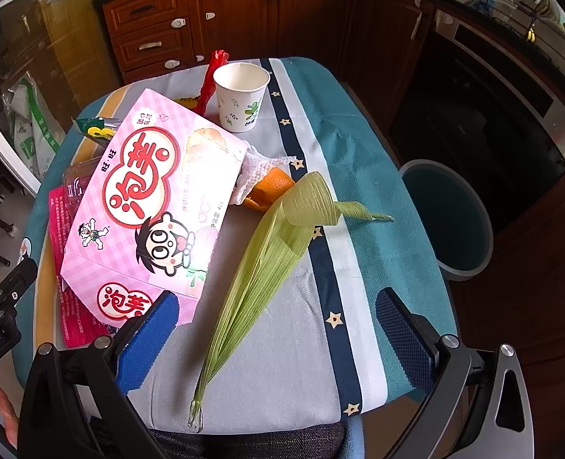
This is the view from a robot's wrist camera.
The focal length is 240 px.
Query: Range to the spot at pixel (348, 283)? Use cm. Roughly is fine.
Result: 22cm
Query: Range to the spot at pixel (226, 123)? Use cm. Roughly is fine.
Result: 30cm
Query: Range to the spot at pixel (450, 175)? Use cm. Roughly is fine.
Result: 38cm
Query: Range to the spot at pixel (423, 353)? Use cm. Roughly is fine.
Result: 6cm
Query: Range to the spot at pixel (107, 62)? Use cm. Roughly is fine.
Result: 76cm
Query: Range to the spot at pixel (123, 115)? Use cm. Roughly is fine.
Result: 35cm
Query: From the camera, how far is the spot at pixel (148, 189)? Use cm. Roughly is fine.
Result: 16cm
